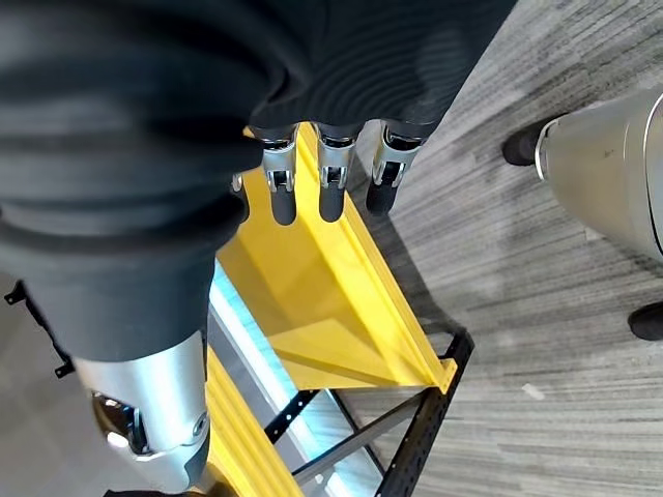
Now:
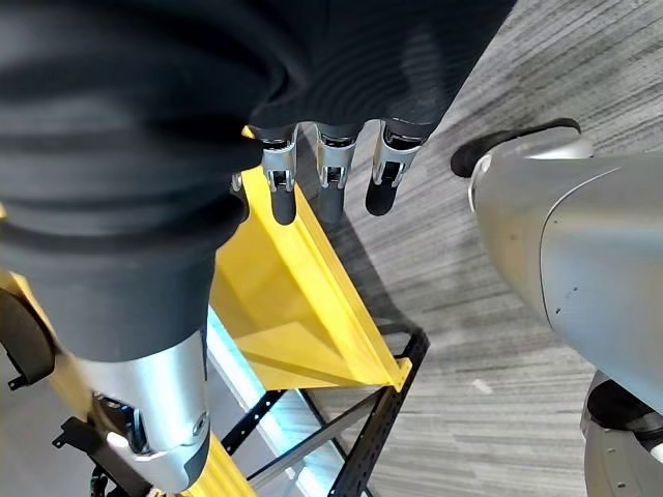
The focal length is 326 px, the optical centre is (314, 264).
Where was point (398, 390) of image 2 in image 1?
[443, 392]
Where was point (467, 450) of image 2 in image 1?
[514, 461]
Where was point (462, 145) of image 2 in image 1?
[516, 129]
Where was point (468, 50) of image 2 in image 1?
on the gripper
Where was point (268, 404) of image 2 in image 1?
[301, 404]
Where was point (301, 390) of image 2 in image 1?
[333, 392]
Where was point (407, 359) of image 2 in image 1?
[452, 360]
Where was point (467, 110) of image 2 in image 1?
[522, 91]
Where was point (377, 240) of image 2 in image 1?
[418, 234]
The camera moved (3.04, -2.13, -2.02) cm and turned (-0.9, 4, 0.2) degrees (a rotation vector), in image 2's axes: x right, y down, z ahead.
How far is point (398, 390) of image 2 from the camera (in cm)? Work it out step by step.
In image 1: (443, 392)
Lens distortion: small
Without the rotation = (443, 392) rotated by (0.9, -4, -0.2) degrees = (417, 383)
Disparity in x = 417 - 398 = 19 px
Pixels from centre = 417 - 314 = 103 px
Depth = (focal length * move right - pixels from centre * move ahead) / disparity = (326 * 3.04 - 103 * (-2.02)) / 19 = (991.04 - (-208.06)) / 19 = 1199.1 / 19 = 63.1 cm
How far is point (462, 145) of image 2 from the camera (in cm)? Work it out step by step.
In image 1: (516, 129)
Lens distortion: small
Without the rotation = (516, 129) rotated by (0.9, -4, -0.2) degrees = (486, 128)
Disparity in x = 486 - 462 = 24 px
Pixels from centre = 486 - 314 = 172 px
Depth = (focal length * move right - pixels from centre * move ahead) / disparity = (326 * 3.04 - 172 * (-2.02)) / 24 = (991.04 - (-347.44)) / 24 = 1338.48 / 24 = 55.8 cm
